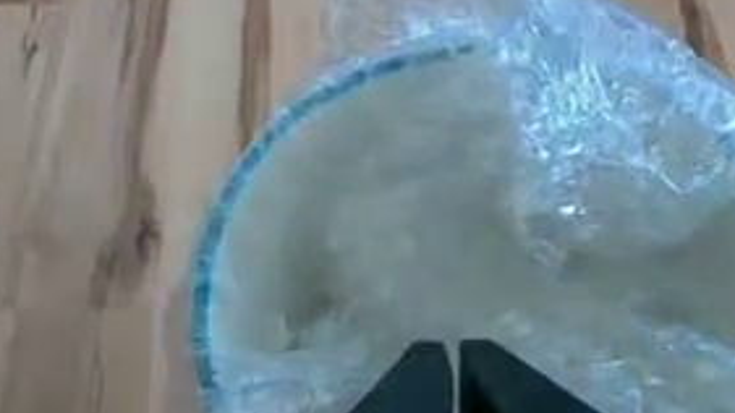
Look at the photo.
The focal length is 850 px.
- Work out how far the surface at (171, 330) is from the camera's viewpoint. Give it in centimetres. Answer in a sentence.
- The distance between the lens and the surface at (171, 330) is 21.7 cm.
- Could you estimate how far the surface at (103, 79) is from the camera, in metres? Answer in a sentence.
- From the viewpoint of this photo, the surface at (103, 79) is 0.261 m away.
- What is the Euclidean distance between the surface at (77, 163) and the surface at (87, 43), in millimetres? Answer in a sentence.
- The surface at (77, 163) and the surface at (87, 43) sit about 47 mm from each other.
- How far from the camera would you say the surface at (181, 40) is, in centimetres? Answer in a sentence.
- The surface at (181, 40) is at a depth of 27.1 cm.
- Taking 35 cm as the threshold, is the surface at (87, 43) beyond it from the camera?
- no
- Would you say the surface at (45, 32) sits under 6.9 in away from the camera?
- no
